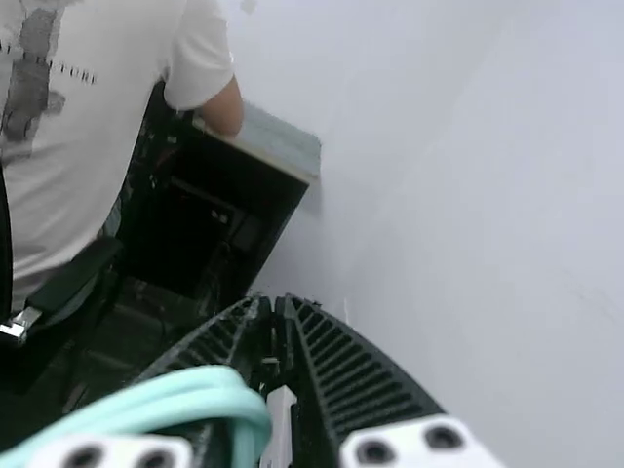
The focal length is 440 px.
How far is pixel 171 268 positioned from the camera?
1.63 metres

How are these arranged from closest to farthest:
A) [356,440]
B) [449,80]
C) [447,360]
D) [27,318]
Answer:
[356,440], [27,318], [447,360], [449,80]

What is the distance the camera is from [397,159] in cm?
139.2

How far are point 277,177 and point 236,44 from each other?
0.43m

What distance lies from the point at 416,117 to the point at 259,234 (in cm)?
63.9

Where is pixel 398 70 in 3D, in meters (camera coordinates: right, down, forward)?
(0.275, -0.468, 1.328)

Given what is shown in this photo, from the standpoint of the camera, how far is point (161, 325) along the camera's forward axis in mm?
1612

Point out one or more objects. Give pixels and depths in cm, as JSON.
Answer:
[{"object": "strap", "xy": [186, 400], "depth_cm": 8.4}]

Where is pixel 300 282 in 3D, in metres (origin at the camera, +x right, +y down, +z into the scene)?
(-0.020, 0.205, 1.647)

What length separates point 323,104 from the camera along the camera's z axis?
1415 mm

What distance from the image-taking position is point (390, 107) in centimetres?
136.7

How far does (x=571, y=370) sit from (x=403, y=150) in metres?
0.89

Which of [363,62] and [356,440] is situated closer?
[356,440]

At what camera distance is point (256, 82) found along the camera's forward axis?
55.53 inches

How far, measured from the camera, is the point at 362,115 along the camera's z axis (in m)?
1.40

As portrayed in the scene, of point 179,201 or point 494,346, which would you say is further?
point 179,201

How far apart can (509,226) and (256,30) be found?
0.95 metres

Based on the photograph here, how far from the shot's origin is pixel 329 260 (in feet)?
5.15
